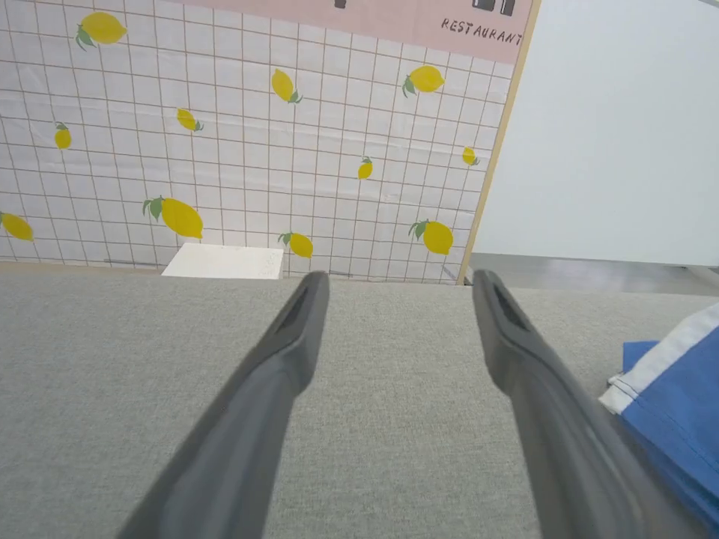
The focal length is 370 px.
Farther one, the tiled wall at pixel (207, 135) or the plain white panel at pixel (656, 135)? the plain white panel
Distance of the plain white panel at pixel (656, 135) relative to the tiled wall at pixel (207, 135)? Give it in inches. about 47.3 in
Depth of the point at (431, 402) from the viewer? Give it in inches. about 9.9 in
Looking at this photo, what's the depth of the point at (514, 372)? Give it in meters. about 0.077 m
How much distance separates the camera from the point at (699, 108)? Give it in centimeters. about 94.0 cm
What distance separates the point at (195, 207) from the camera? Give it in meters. about 0.816 m
